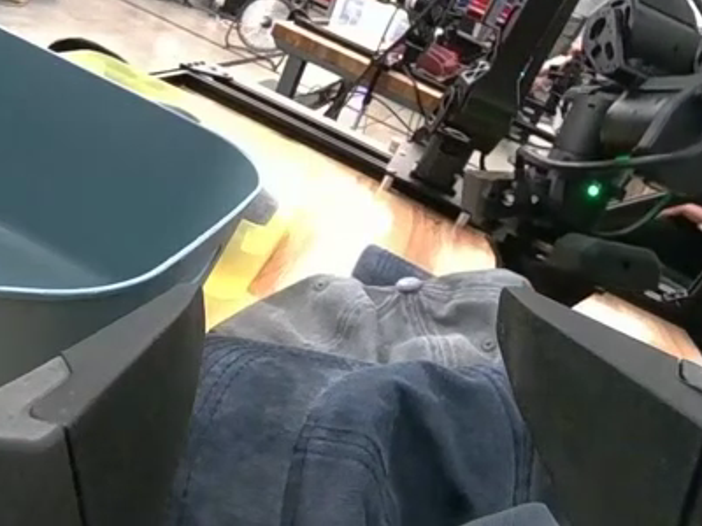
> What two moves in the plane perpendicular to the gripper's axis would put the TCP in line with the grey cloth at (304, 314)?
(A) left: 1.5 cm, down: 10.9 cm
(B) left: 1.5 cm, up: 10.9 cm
(A)
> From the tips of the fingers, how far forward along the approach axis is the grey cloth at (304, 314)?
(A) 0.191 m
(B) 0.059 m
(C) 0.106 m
(A)
